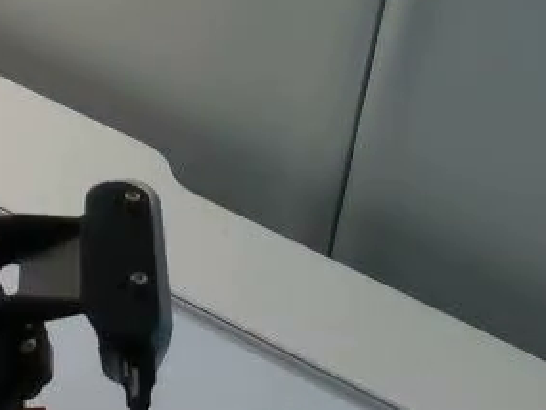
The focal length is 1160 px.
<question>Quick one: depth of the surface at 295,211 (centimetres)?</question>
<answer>About 93.3 centimetres</answer>
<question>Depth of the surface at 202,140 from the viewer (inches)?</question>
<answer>About 37.4 inches</answer>
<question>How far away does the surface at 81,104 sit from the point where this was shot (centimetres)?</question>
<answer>About 100.4 centimetres</answer>
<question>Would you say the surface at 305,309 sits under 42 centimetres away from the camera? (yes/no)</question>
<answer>No</answer>
